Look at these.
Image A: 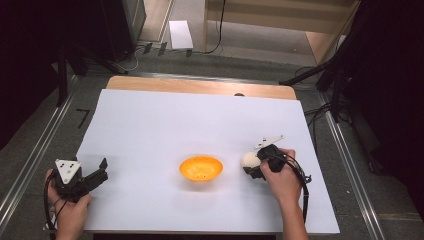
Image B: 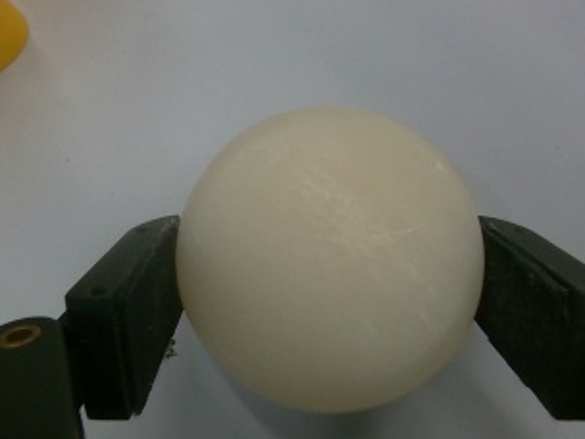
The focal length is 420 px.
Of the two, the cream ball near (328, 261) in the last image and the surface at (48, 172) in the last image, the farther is the surface at (48, 172) in the last image.
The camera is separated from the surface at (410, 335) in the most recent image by 7 centimetres.
